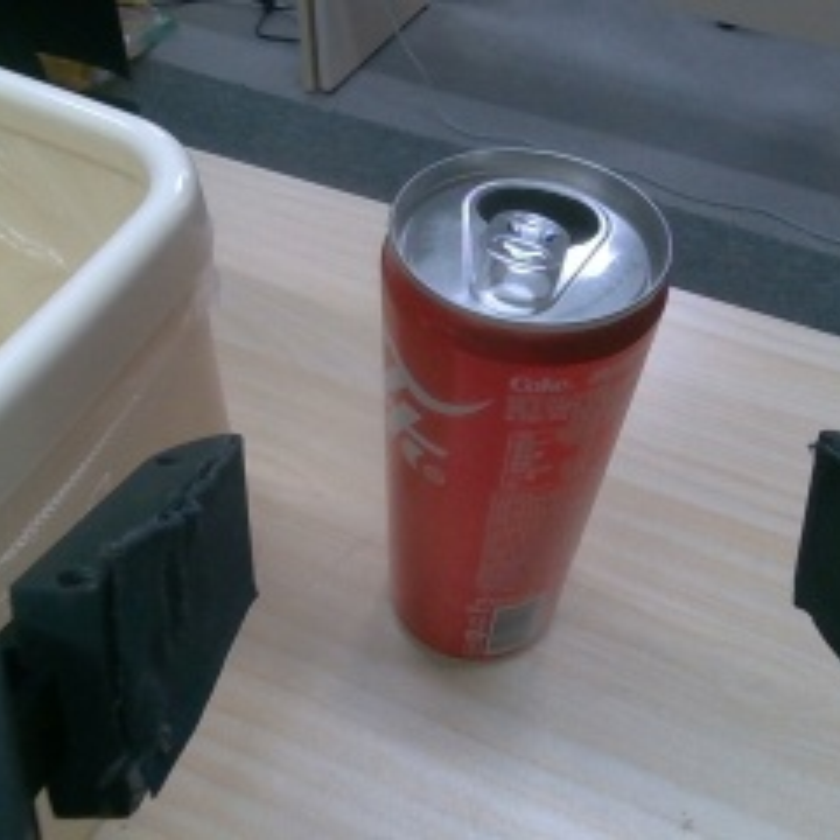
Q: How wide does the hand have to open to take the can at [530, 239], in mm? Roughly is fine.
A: 50 mm
